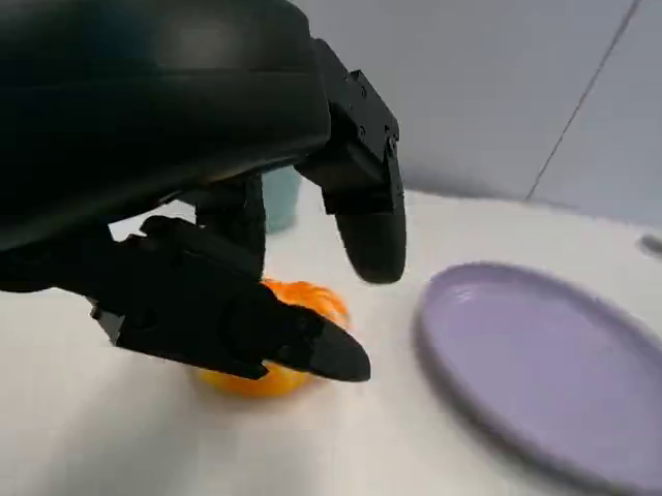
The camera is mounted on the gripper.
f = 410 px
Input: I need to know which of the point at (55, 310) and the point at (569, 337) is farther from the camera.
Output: the point at (569, 337)
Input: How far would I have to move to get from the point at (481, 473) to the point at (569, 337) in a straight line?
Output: approximately 0.151 metres
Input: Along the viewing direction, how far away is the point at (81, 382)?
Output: approximately 0.214 metres
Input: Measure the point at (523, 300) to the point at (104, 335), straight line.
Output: approximately 0.309 metres
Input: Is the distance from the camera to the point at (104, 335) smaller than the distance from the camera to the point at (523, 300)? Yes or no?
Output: yes
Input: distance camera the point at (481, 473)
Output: approximately 0.211 metres
